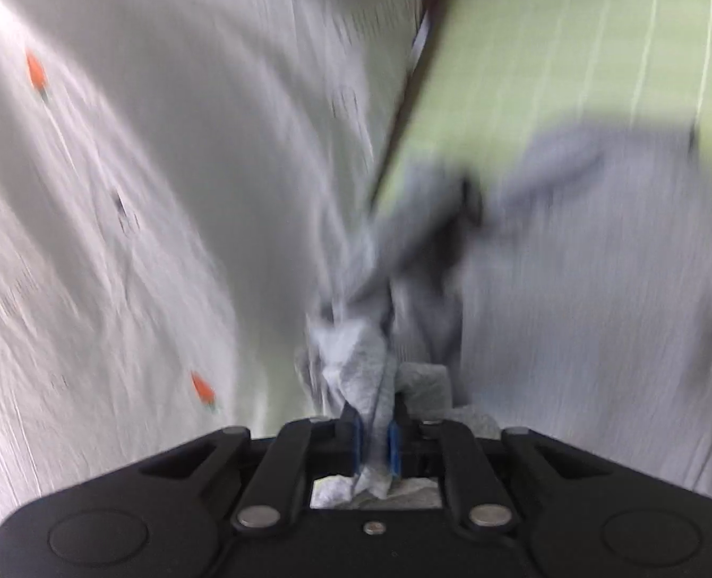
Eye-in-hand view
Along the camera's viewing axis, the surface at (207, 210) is 17.4 in out.
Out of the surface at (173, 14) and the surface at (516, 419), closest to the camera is the surface at (516, 419).
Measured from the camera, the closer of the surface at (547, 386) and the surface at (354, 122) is the surface at (547, 386).
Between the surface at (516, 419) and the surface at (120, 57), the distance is 20.1 in.
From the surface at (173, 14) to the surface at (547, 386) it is 19.7 in.
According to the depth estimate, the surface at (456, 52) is 15.0 in from the camera.
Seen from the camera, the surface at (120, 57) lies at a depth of 12.8 in.
